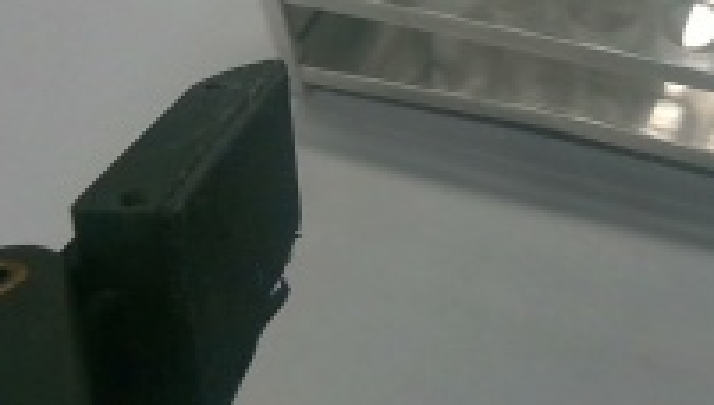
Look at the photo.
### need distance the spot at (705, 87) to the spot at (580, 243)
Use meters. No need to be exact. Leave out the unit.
0.05

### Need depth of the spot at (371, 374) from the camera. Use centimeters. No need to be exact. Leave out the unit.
18

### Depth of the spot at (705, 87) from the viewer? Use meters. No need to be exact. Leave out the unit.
0.16

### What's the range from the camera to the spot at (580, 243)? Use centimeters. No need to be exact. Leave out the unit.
19

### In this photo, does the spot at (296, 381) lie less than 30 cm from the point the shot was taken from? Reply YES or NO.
YES

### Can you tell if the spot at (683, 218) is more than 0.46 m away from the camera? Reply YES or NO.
NO

